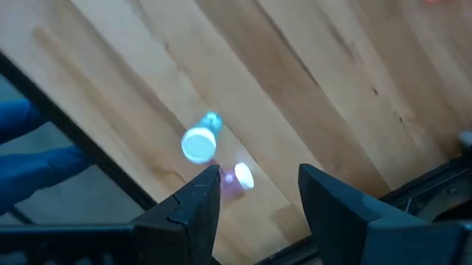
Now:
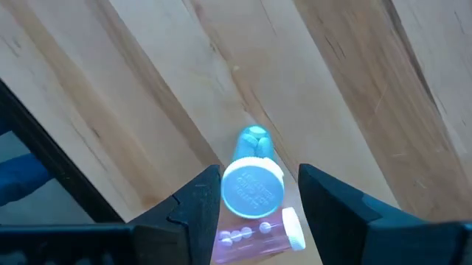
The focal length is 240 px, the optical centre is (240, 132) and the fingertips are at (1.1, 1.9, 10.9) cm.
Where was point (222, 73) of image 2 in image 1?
[185, 81]
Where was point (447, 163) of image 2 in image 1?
[338, 125]
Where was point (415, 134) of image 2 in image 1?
[314, 108]
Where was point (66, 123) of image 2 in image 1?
[95, 124]
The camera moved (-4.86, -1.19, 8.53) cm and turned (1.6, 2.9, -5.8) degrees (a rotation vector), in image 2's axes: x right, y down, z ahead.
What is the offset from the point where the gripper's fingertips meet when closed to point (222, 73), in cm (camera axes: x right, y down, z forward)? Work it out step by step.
Same point in image 1: (185, 81)
Lens distortion: small
Without the rotation = (185, 81) rotated by (-1.6, -2.9, 5.8) degrees = (178, 81)
Shift in x = 178 − 222 = -44 px
Pixels from centre = 178 − 240 = -62 px
Depth = (focal length × move right − pixels from centre × move ahead) / shift = (240 × (-4.86) − (-62) × 8.53) / (-44) = (-1166.4 − (-528.86)) / (-44) = -637.54 / (-44) = 14.5 cm
Right of the camera = (x − centre x) × depth / focal length = (222 − 240) × 14.5 / 240 = -1.1 cm
Down from the camera = (y − centre y) × depth / focal length = (73 − 132) × 14.5 / 240 = -3.6 cm
From the fingertips = (right, down, depth) − fingertips = (-1.1, -3.6, 14.5) − (1.1, 1.9, 10.9) = (-2.2, -5.5, 3.6) cm
Between the fingers? no
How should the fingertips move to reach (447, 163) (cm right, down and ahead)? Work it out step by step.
Same point in image 1: (338, 125)
Lens distortion: small
Without the rotation = (338, 125) rotated by (-1.6, -2.9, 5.8) degrees = (324, 141)
Shift in x = 324 − 447 = -123 px
Pixels from centre = 324 − 240 = 84 px
Depth = (focal length × move right − pixels from centre × move ahead) / shift = (240 × (-4.86) − 84 × 8.53) / (-123) = (-1166.4 − 716.52) / (-123) = -1882.92 / (-123) = 15.3 cm
Right of the camera ≈ 13.4 cm
Down from the camera ≈ 2.1 cm
From the fingertips = (right, down, depth) − fingertips = (13.4, 2.1, 15.3) − (1.1, 1.9, 10.9) = (12.3, 0.2, 4.4) cm
Between the fingers? no
